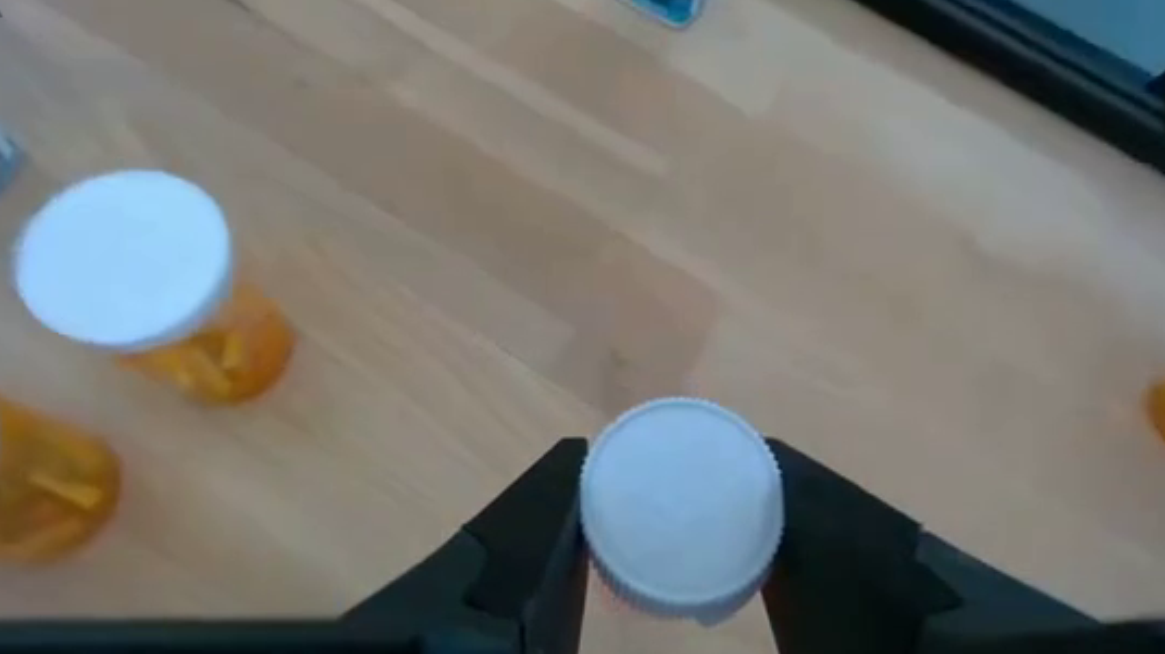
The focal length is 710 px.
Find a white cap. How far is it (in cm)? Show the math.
Pixel: (124, 248)
Edges: (16, 260), (231, 260)
Size in the image = 231 - 16 = 215 px
Real size ≈ 4.7 cm
Distance from the camera = focal length * real size / size in the image = 710 * 4.7 / 215 = 15.5 cm
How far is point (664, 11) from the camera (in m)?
0.34
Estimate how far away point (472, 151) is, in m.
0.31
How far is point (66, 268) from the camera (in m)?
0.16
